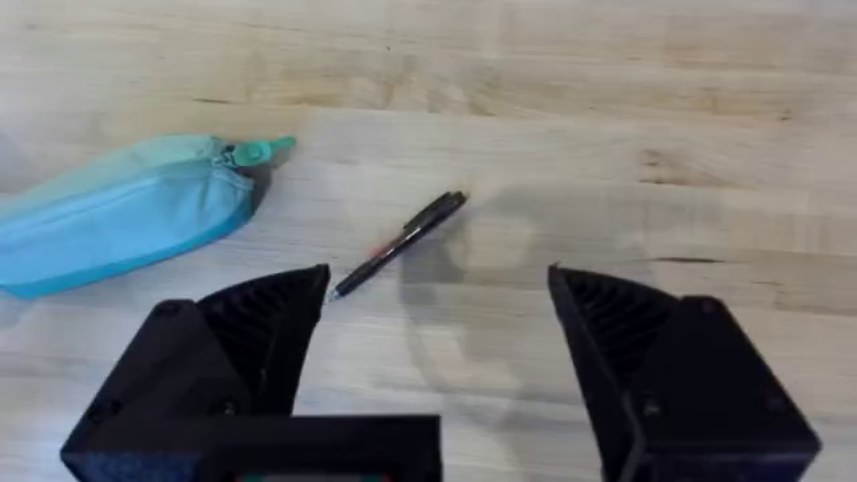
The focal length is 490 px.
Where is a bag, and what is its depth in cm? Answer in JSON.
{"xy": [153, 200], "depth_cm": 33.2}
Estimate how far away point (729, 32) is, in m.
0.38
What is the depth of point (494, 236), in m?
0.39
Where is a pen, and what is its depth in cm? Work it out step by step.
Pixel: (435, 213)
Edges: (331, 294), (462, 193)
Span in the image = sqrt((462 - 331)**2 + (294 - 193)**2) = 165 px
Actual span ~ 13.4 cm
Depth = focal length * actual span / span in the image = 490 * 13.4 / 165 = 39.8 cm
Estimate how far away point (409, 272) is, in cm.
39.8
